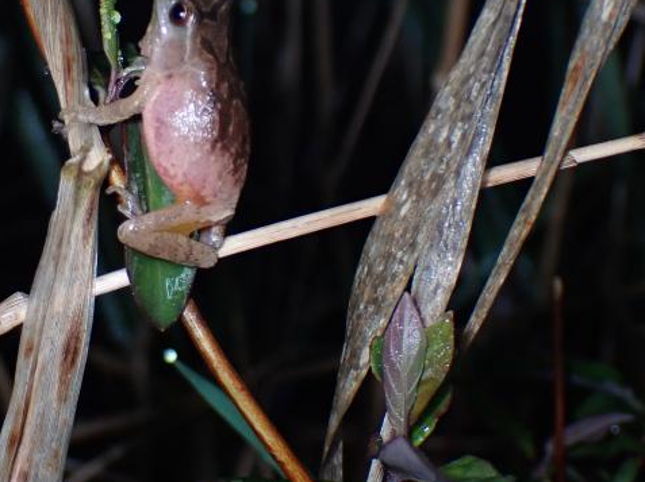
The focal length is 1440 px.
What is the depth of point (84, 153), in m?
0.133
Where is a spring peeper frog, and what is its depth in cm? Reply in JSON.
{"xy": [187, 120], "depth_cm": 14.9}
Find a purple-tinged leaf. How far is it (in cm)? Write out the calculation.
Pixel: (402, 362)
Endpoints: (398, 434), (407, 293)
Size in the image = √((407 − 398)² + (434 − 293)²) = 141 px
Actual size ≈ 1.2 cm
Distance = focal length × actual size ÷ size in the image = 1440 × 1.2 ÷ 141 = 12.3 cm
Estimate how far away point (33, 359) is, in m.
0.131
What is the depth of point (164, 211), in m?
0.135
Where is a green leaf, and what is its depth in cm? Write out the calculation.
Pixel: (144, 268)
Endpoints: (133, 122), (165, 327)
Size in the image = √((165 − 133)² + (327 − 122)²) = 207 px
Actual size ≈ 1.9 cm
Distance = focal length × actual size ÷ size in the image = 1440 × 1.9 ÷ 207 = 13.2 cm
